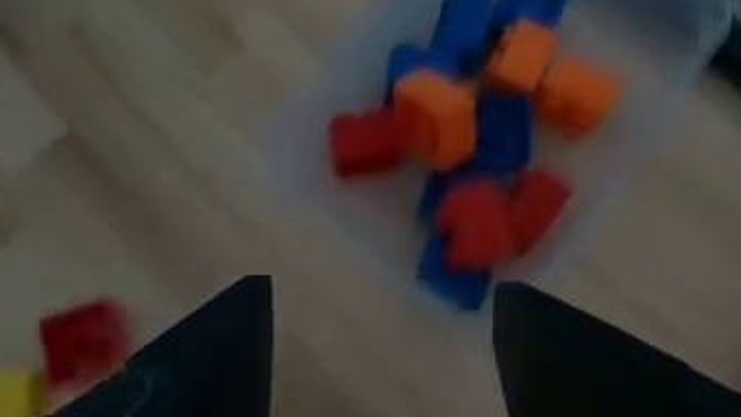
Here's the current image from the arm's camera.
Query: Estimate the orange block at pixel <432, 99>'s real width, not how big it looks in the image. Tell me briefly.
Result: Somewhere near 3.3 centimeters.
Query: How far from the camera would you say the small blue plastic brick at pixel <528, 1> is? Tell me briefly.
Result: Maybe 35.0 centimeters.
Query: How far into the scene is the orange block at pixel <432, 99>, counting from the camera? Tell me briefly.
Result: 31.0 centimeters or so.
